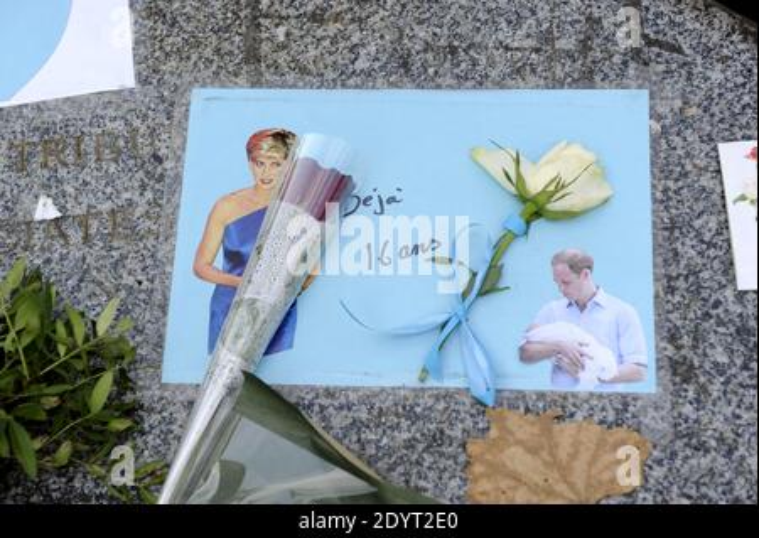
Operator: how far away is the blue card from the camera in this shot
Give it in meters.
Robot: 1.29 meters
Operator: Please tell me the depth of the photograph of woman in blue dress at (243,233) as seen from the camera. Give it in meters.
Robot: 1.29 meters
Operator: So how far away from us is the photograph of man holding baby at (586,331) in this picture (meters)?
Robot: 1.24 meters
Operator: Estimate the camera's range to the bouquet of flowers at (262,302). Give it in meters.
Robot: 1.25 meters
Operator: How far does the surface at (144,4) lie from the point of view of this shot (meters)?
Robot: 1.38 meters
